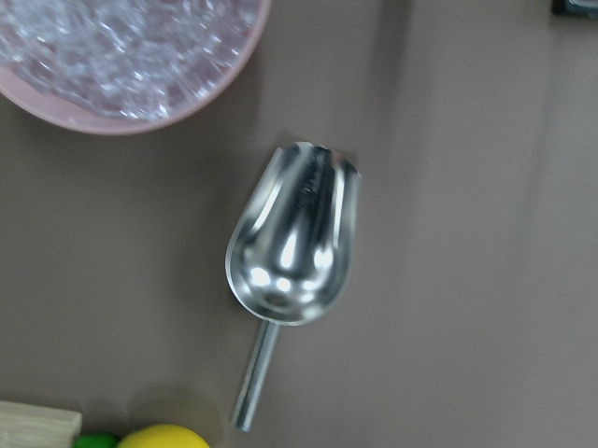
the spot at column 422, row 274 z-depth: 15.2 inches
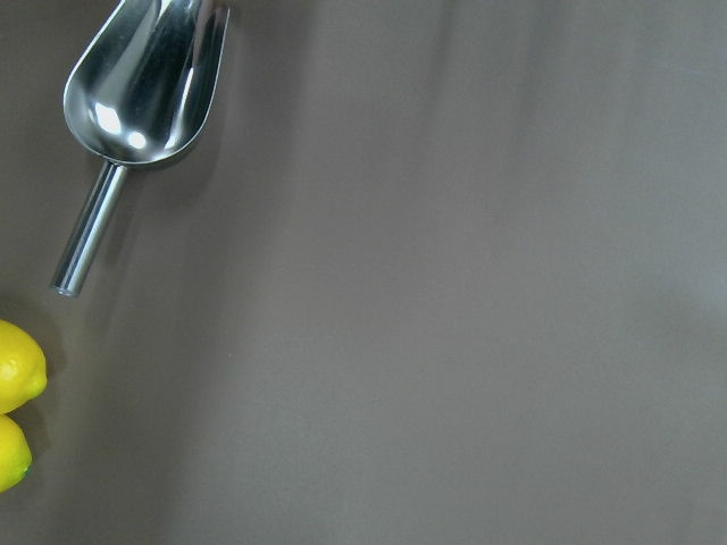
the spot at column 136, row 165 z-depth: 14.1 inches
